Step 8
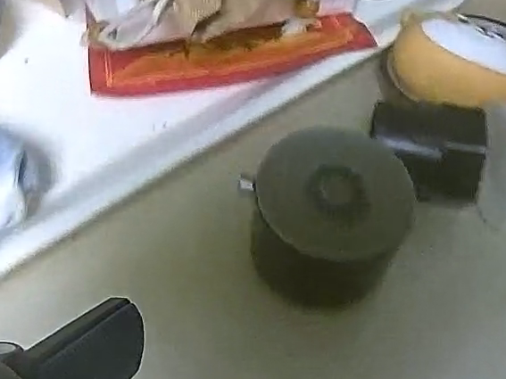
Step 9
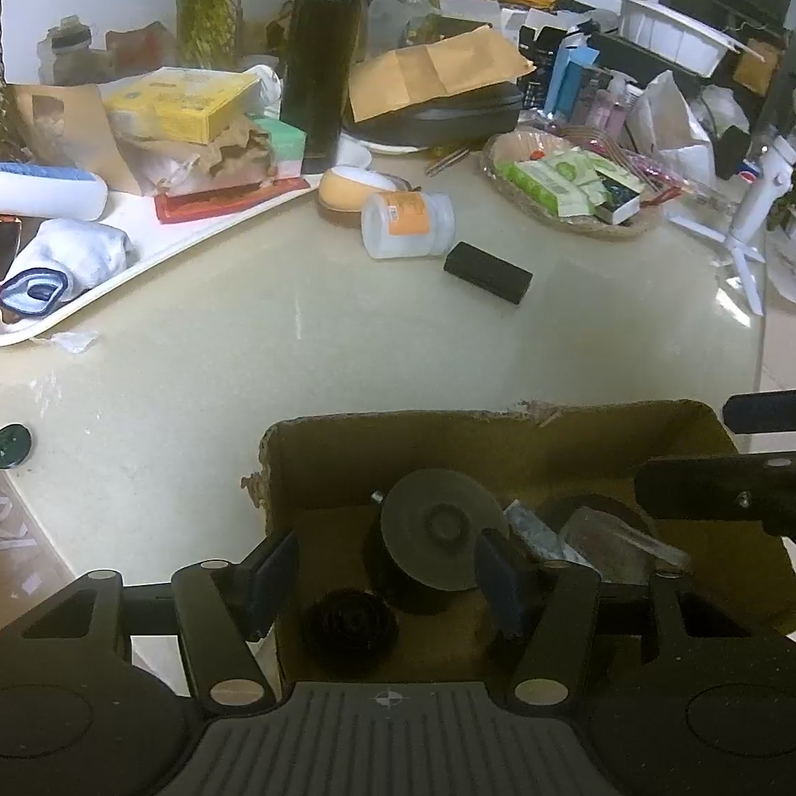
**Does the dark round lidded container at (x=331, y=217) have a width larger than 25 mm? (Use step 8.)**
yes

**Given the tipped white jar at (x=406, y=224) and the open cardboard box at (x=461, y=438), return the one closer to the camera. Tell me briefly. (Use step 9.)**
The open cardboard box is the nearer one.

